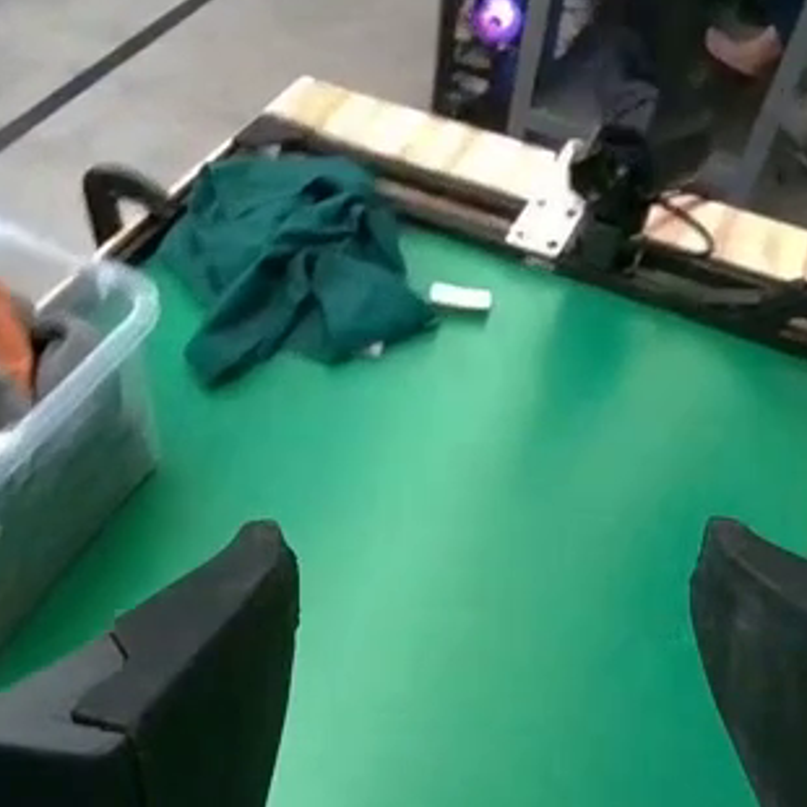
Edge to edge, the crumpled dark green cloth near column 303, row 253 spans 188 mm.
